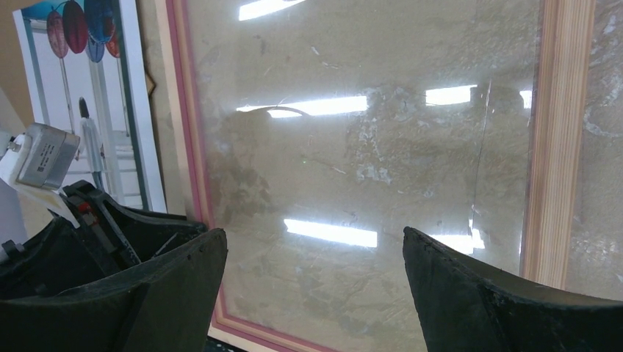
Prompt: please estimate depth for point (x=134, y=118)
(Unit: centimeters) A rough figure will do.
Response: around 38 cm

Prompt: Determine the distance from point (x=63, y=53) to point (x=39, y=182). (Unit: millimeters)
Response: around 313 mm

